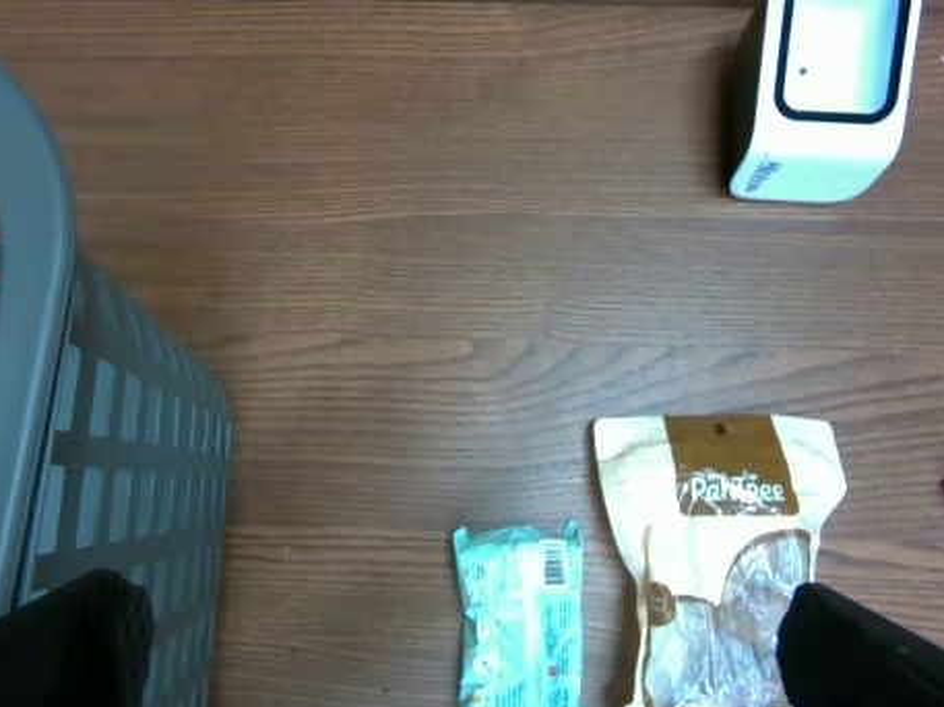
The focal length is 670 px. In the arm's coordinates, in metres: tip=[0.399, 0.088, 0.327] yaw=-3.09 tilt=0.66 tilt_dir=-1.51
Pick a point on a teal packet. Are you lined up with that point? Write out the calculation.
Teal packet: at (519, 565)
Spot straight below the gripper: (459, 536)
Error right in the image ≈ 0.036 m
Error up in the image ≈ -0.017 m
Image right, in the arm's axes = (cos(yaw), sin(yaw)) = (cos(-3.09), sin(-3.09)) = (-0.999, -0.052)
Image up, in the arm's axes = (-sin(yaw), cos(yaw)) = (0.052, -0.999)
Move = error right · image right + error up · image up = 0.036 · (-0.999, -0.052) + (-0.017) · (0.052, -0.999) = (-0.037, 0.015) m
Target = tip + move = (0.399, 0.088) + (-0.037, 0.015) = (0.362, 0.103) m
Length of the move = √((-0.037)² + 0.015²) = 0.040 m
Lined up (within 0.02 m)? 0.040 ≥ 0.02, so no
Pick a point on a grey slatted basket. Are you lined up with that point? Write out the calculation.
Grey slatted basket: at (13, 422)
Spot straight below the gripper: (459, 536)
Error right in the image ≈ -0.087 m
Error up in the image ≈ 0.030 m
Image right, in the arm's axes = (cos(yaw), sin(yaw)) = (cos(-3.09), sin(-3.09)) = (-0.999, -0.052)
Image up, in the arm's axes = (-sin(yaw), cos(yaw)) = (0.052, -0.999)
Move = error right · image right + error up · image up = -0.087 · (-0.999, -0.052) + 0.030 · (0.052, -0.999) = (0.088, -0.025) m
Target = tip + move = (0.399, 0.088) + (0.088, -0.025) = (0.487, 0.063) m
Length of the move = √(0.088² + (-0.025)²) = 0.091 m
Lined up (within 0.02 m)? 0.091 ≥ 0.02, so no
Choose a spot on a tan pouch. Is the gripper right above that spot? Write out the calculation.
Tan pouch: at (726, 484)
Spot straight below the gripper: (459, 536)
Error right in the image ≈ 0.156 m
Error up in the image ≈ 0.030 m
Image right, in the arm's axes = (cos(yaw), sin(yaw)) = (cos(-3.09), sin(-3.09)) = (-0.999, -0.052)
Image up, in the arm's axes = (-sin(yaw), cos(yaw)) = (0.052, -0.999)
Move = error right · image right + error up · image up = 0.156 · (-0.999, -0.052) + 0.030 · (0.052, -0.999) = (-0.154, -0.038) m
Target = tip + move = (0.399, 0.088) + (-0.154, -0.038) = (0.245, 0.050) m
Length of the move = √((-0.154)² + (-0.038)²) = 0.159 m
Lined up (within 0.02 m)? 0.159 ≥ 0.02, so no
